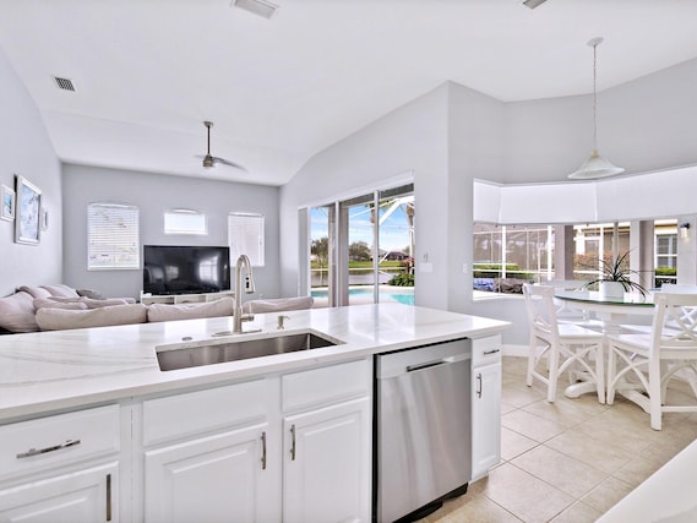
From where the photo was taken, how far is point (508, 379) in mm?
3423

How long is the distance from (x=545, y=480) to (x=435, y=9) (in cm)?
322

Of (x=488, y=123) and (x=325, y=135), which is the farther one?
(x=325, y=135)

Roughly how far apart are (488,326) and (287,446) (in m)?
1.16

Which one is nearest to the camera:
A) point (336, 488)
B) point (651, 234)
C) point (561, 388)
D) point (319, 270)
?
point (336, 488)

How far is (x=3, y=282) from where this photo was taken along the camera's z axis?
2.85m

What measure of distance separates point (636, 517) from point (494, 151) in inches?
165

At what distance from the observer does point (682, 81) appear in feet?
11.4

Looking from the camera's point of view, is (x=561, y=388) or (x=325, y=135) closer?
(x=561, y=388)

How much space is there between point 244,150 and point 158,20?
9.67ft

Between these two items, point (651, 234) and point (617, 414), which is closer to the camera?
point (617, 414)

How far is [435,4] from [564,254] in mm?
3362

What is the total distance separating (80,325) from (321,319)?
1.73 metres

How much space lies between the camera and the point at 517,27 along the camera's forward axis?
283 centimetres

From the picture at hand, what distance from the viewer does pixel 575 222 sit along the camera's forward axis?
421cm

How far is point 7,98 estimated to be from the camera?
9.55 ft

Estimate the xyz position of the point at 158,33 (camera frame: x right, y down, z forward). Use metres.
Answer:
(-1.56, -1.87, 2.68)

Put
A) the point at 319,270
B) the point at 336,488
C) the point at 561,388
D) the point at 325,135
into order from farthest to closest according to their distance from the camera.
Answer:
1. the point at 319,270
2. the point at 325,135
3. the point at 561,388
4. the point at 336,488

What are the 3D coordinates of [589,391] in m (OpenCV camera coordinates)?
(2.14, 1.15, 3.06)

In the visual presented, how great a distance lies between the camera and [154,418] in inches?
39.5

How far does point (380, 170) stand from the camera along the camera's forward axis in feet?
14.7

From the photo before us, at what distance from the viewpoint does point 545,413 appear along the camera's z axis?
2700mm

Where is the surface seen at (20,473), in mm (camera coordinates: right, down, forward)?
(-864, 556, 848)
